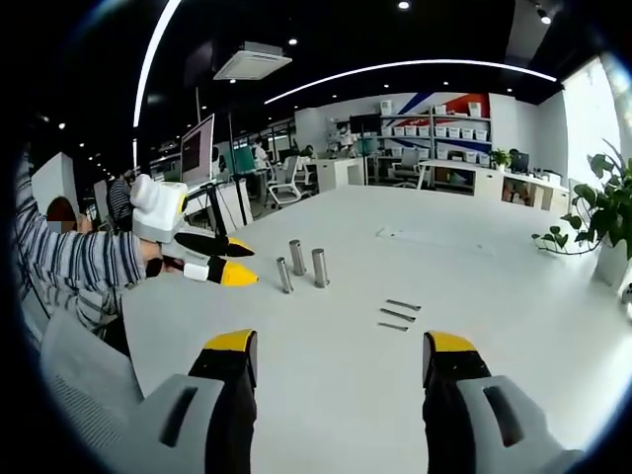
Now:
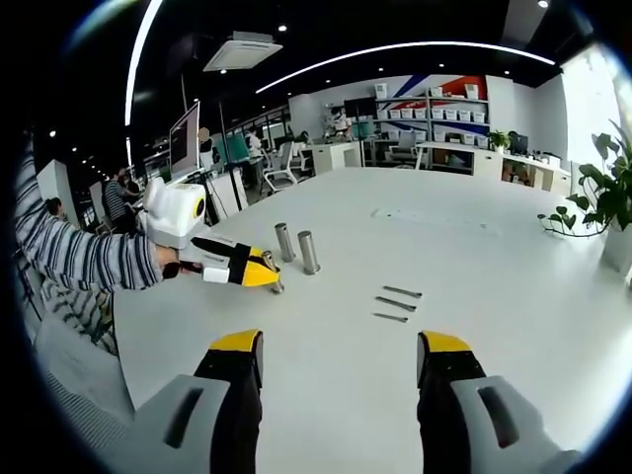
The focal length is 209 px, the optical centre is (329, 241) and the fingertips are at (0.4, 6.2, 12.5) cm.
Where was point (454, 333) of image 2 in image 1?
[459, 334]
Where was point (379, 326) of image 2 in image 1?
[382, 335]
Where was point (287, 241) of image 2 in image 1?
[300, 256]
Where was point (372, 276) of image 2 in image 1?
[375, 290]
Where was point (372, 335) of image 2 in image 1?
[375, 344]
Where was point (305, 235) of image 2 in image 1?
[318, 252]
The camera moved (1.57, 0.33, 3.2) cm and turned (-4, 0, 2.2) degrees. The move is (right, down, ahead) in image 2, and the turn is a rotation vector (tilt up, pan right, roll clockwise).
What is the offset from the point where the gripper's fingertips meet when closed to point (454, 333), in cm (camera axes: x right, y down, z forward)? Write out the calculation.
Match in image 1: (459, 334)
Lens distortion: too large to triangulate
Depth by eye ≈ 18.2 cm
Right of the camera ≈ 13.7 cm
Down from the camera ≈ 10.0 cm
Offset = (right, down, depth) − fingertips = (13.7, 10.0, 18.2) − (0.4, 6.2, 12.5) = (13.3, 3.8, 5.7) cm
Between the fingers? no
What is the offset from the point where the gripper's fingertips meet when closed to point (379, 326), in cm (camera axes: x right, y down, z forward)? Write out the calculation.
Match in image 1: (382, 335)
Lens distortion: too large to triangulate
Depth by eye ≈ 21.3 cm
Right of the camera ≈ 5.6 cm
Down from the camera ≈ 9.4 cm
Offset = (right, down, depth) − fingertips = (5.6, 9.4, 21.3) − (0.4, 6.2, 12.5) = (5.2, 3.2, 8.8) cm
Between the fingers? no
